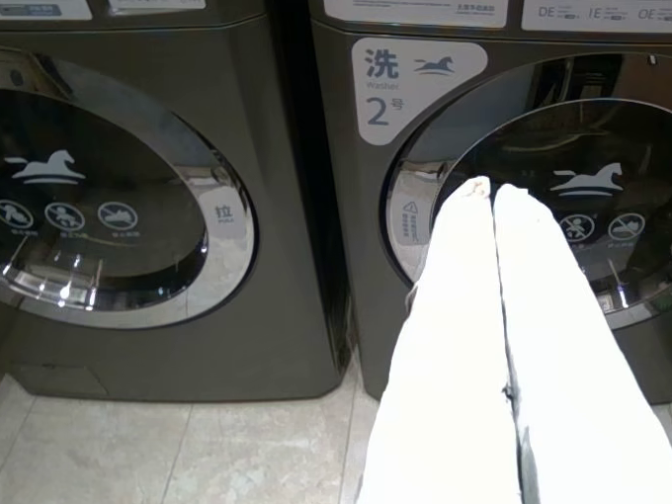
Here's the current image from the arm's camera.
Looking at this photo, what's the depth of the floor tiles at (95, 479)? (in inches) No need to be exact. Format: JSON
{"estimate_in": 53}
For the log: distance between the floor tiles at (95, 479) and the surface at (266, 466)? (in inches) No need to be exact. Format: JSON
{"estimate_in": 13}
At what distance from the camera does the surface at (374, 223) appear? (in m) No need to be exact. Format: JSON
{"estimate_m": 0.94}
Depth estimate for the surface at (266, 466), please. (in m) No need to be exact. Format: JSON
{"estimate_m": 1.31}
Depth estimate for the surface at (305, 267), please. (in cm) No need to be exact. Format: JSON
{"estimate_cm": 108}
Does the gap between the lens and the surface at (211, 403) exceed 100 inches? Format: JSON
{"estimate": false}
